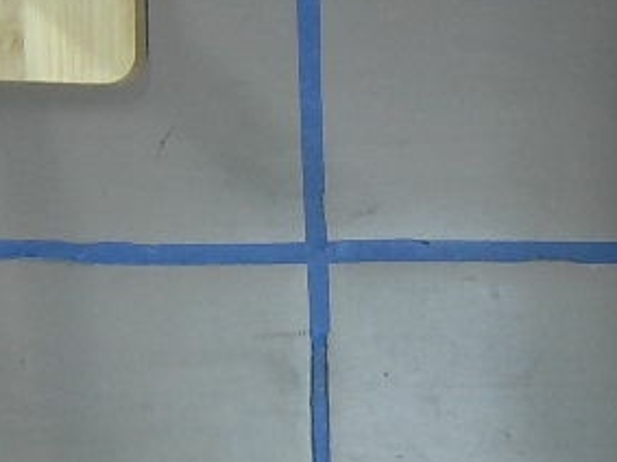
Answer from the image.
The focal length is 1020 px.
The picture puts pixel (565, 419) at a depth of 45 centimetres.
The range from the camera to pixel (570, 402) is 45 centimetres.
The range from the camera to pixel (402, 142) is 46 centimetres.
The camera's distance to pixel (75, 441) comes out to 51 centimetres.
